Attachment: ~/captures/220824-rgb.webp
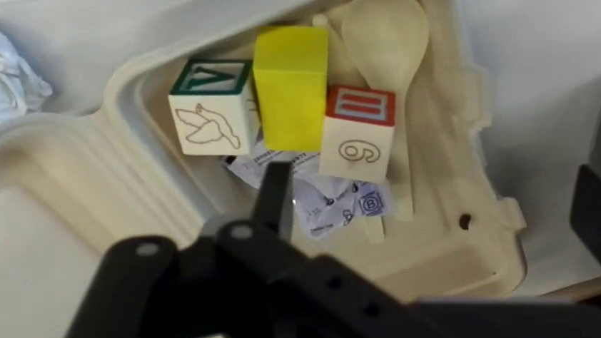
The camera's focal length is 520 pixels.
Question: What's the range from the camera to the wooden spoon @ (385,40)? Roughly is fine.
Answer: Seen from the camera, the wooden spoon @ (385,40) lies at a depth of 22 centimeters.

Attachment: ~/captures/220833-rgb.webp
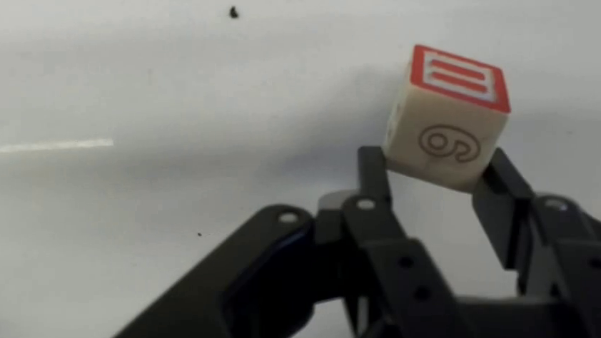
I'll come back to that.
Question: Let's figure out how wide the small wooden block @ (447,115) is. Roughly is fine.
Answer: To grasp the small wooden block @ (447,115), the gripper must open about 3 centimeters.

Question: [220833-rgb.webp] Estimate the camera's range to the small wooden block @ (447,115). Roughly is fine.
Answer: Relative to the camera, the small wooden block @ (447,115) sits at a depth of 14 centimeters.

